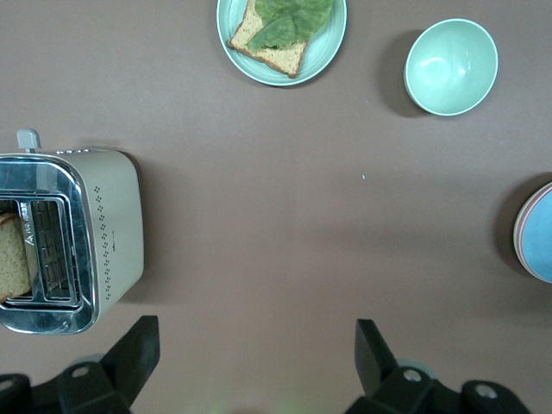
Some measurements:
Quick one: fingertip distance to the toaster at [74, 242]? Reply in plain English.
roughly 37.1 cm
